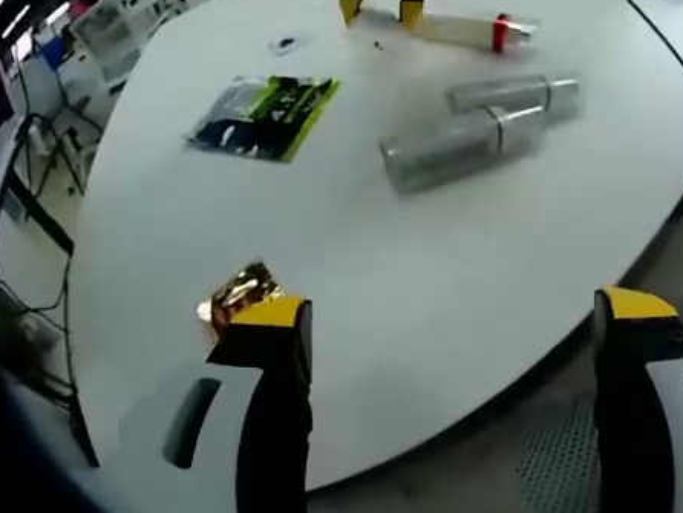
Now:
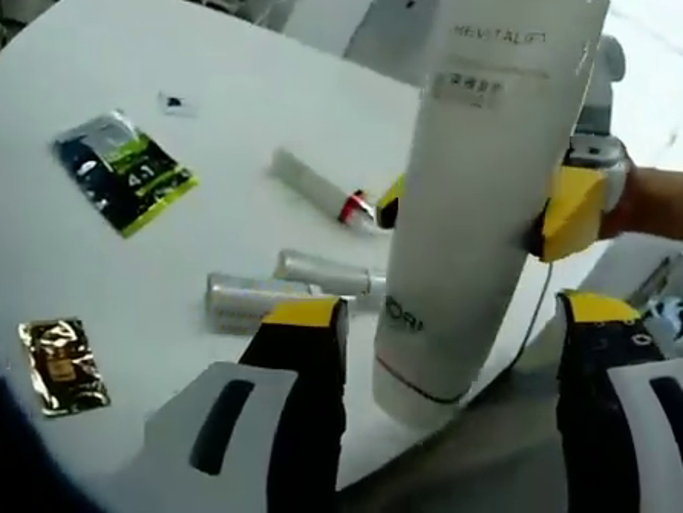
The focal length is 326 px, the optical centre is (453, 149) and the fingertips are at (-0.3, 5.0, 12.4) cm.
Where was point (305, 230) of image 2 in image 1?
[463, 68]
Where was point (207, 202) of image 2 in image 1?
[354, 95]
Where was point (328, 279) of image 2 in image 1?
[507, 96]
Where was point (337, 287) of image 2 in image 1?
[519, 100]
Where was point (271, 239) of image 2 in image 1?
[432, 88]
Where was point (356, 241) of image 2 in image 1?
[519, 61]
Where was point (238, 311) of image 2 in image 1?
[425, 164]
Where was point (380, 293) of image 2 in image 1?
[565, 97]
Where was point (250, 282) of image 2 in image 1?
[426, 131]
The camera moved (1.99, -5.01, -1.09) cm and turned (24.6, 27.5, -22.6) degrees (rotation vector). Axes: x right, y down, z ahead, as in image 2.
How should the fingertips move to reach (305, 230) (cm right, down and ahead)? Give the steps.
In image 1: (463, 68)
Lens distortion: too large to triangulate
Estimated depth ≈ 31.3 cm
Right of the camera ≈ -15.6 cm
Down from the camera ≈ 8.6 cm
Offset = (right, down, depth) - fingertips = (-15.6, 8.6, 31.3) - (-0.3, 5.0, 12.4) = (-15.3, 3.6, 18.9) cm
Is that point where the fingertips would close? no
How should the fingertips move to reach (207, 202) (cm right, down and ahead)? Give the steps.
In image 1: (354, 95)
Lens distortion: too large to triangulate
Estimated depth ≈ 24.6 cm
Right of the camera ≈ -23.7 cm
Down from the camera ≈ 5.2 cm
Offset = (right, down, depth) - fingertips = (-23.7, 5.2, 24.6) - (-0.3, 5.0, 12.4) = (-23.4, 0.2, 12.2) cm
Is that point where the fingertips would close? no
